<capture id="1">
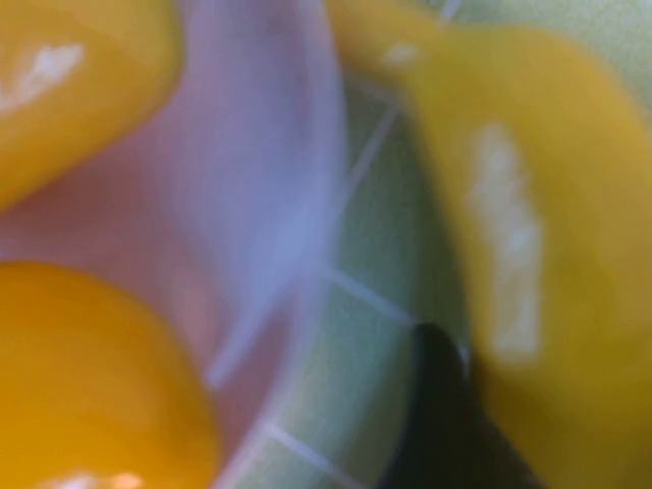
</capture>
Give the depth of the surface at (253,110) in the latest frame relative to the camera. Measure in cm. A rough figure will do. 16 centimetres.
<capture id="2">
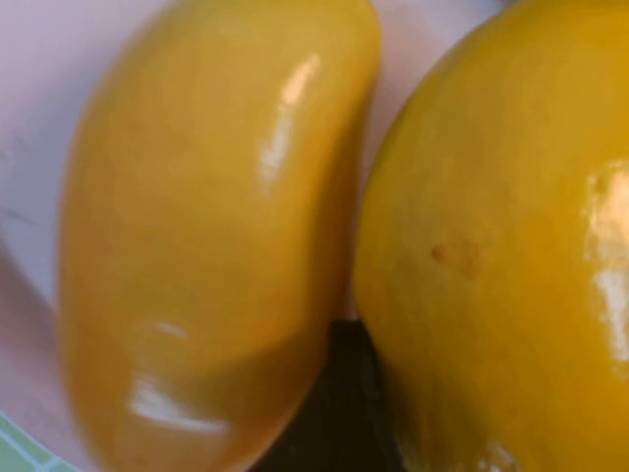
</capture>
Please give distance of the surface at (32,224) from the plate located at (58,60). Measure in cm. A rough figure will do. 5 centimetres.
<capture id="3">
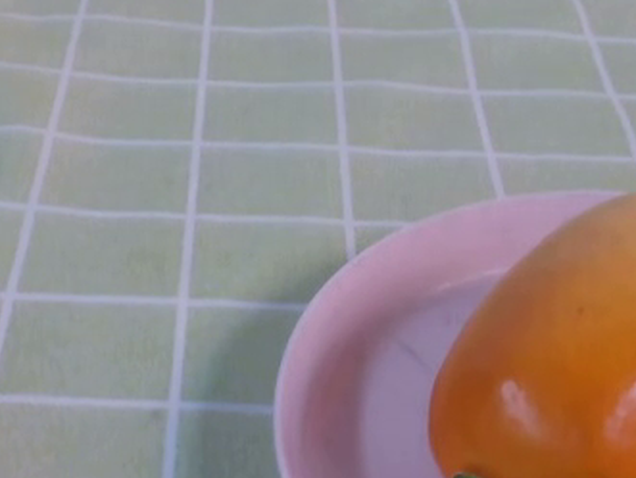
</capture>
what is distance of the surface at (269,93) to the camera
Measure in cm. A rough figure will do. 41 centimetres.
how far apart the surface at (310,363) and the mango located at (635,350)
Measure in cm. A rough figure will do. 8 centimetres.
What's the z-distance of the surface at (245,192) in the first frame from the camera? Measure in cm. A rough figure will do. 16 centimetres.
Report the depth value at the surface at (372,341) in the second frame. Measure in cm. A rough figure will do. 10 centimetres.
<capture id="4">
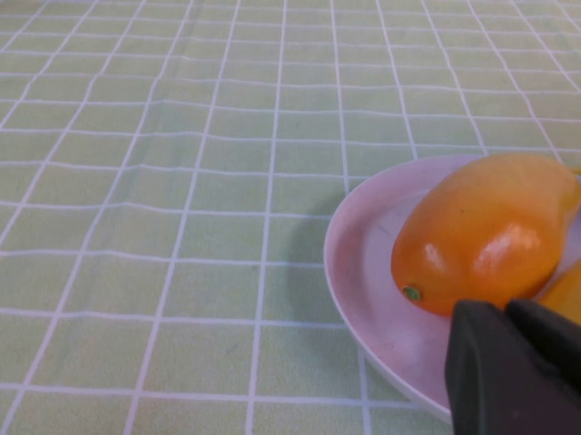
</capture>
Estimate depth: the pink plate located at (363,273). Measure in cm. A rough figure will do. 28 centimetres.
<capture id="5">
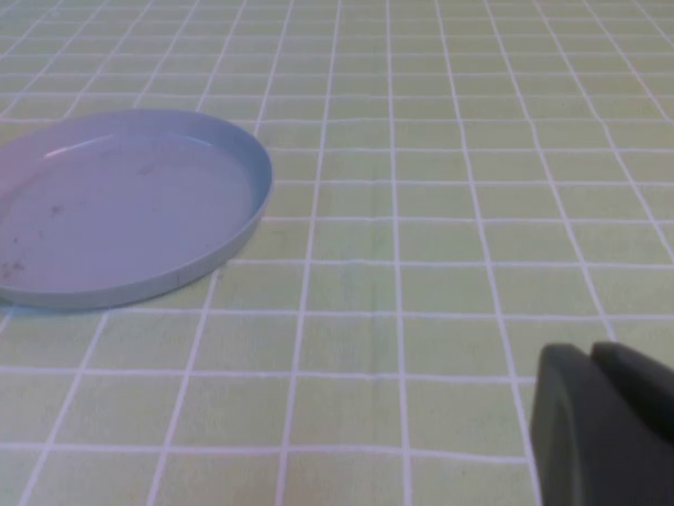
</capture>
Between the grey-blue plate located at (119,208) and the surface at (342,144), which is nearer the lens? The grey-blue plate located at (119,208).
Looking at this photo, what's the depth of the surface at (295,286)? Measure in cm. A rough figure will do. 36 centimetres.
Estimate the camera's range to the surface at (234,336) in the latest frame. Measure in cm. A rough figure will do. 33 centimetres.
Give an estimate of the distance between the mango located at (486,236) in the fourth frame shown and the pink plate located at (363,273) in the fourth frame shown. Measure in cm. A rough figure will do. 7 centimetres.
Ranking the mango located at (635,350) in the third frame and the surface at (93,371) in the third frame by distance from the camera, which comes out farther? The surface at (93,371) in the third frame.
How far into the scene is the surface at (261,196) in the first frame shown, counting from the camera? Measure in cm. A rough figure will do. 16 centimetres.
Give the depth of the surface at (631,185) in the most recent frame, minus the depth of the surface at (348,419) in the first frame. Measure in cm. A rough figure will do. 27 centimetres.
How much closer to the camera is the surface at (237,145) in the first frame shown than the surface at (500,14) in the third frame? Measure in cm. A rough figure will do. 30 centimetres.
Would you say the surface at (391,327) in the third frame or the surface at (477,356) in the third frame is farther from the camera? The surface at (391,327) in the third frame.
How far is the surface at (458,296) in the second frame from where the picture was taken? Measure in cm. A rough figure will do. 8 centimetres.
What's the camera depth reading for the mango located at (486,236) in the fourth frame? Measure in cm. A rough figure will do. 22 centimetres.
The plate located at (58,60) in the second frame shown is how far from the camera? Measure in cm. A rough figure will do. 15 centimetres.
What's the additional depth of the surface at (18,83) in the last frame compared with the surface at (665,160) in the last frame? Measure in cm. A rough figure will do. 12 centimetres.
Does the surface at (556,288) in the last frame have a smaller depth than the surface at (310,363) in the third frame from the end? No.
